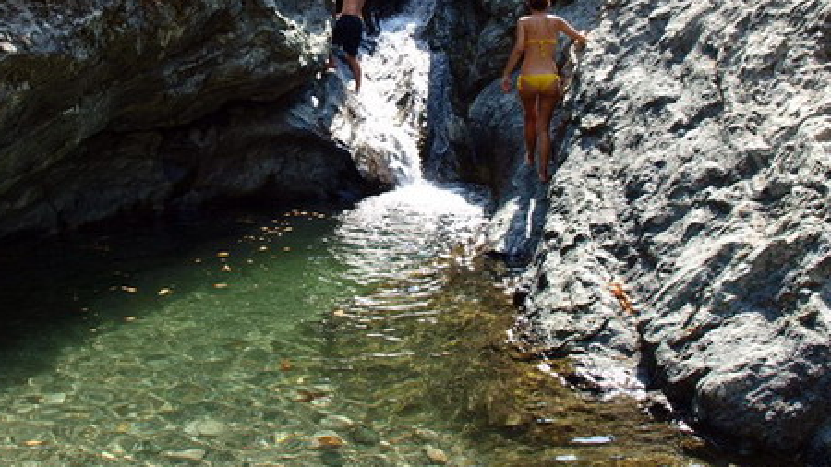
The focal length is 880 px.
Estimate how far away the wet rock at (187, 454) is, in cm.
568.0
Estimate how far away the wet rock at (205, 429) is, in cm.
603.5
